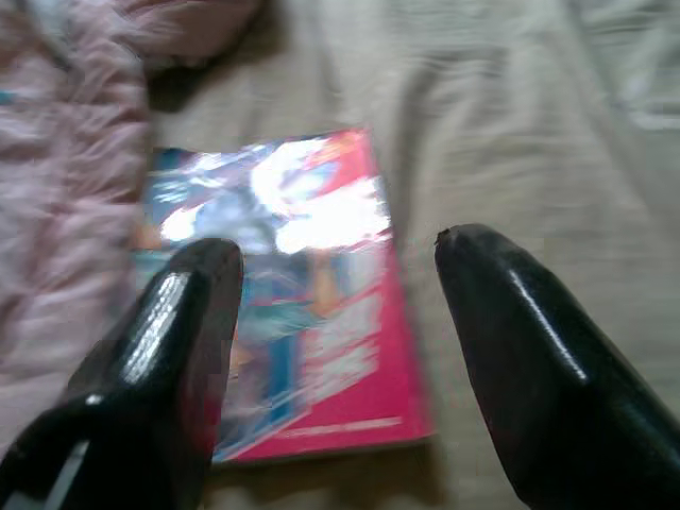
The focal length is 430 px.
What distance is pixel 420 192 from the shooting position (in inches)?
10.40

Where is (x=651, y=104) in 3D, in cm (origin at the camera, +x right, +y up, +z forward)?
(21.8, 10.1, 28.6)

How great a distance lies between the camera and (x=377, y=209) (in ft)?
0.822

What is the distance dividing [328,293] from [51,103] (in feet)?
0.872

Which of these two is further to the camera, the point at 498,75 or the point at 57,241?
the point at 498,75

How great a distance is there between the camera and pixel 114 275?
0.244 metres

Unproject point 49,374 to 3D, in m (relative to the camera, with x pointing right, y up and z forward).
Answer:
(-0.140, -0.060, 0.205)

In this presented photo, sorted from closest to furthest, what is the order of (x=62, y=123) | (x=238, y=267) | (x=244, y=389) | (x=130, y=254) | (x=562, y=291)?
(x=562, y=291), (x=238, y=267), (x=244, y=389), (x=130, y=254), (x=62, y=123)

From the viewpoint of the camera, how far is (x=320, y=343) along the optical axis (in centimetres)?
20.2

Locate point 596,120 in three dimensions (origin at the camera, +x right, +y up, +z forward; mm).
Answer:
(177, 89, 283)

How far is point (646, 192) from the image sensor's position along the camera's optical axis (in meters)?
0.241

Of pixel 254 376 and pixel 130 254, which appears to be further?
pixel 130 254

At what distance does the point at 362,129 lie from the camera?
0.302 m

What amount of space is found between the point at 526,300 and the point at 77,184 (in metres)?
0.304

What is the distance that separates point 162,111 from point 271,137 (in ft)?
0.370

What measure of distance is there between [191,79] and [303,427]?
1.085 feet

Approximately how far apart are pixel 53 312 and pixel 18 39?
266 millimetres

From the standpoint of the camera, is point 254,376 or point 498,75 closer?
point 254,376

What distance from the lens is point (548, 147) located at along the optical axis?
27.4cm

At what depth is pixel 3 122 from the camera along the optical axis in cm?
29.5

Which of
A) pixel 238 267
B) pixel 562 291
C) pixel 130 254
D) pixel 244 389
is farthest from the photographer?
pixel 130 254

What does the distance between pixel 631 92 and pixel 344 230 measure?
0.235 m

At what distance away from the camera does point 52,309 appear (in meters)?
0.227
